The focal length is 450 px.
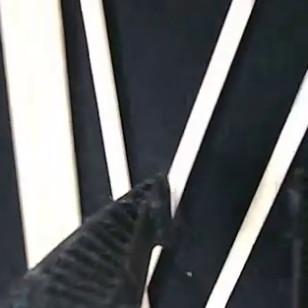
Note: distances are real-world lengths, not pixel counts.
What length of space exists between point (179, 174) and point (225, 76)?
0.03 m

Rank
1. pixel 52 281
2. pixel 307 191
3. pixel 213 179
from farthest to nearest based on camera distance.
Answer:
pixel 213 179, pixel 307 191, pixel 52 281

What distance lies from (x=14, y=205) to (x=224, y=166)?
0.223 feet

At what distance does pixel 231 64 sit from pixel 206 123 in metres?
0.02

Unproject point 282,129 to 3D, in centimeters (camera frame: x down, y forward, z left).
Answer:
(-0.7, 13.2, -3.9)

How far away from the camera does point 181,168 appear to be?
0.14 m

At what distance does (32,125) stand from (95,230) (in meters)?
0.04

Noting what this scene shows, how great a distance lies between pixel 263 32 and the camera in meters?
0.12

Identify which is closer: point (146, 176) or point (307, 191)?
point (307, 191)

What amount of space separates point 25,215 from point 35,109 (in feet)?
0.11

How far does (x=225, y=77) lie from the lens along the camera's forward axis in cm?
12.9

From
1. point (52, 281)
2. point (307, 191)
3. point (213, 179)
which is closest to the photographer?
point (52, 281)

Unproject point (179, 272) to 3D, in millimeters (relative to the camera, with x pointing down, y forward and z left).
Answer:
(39, 150, -9)

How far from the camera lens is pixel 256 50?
0.415ft

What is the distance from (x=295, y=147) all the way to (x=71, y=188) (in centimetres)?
7.0

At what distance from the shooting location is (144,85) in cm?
13.2

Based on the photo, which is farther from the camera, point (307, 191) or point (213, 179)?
point (213, 179)

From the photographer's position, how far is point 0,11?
12.9 centimetres

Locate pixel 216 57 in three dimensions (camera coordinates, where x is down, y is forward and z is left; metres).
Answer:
(-0.028, 0.127, -0.018)

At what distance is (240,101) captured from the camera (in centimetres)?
13.1

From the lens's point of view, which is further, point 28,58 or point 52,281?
point 28,58

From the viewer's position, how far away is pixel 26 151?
13.9 cm

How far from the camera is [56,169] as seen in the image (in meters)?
0.14
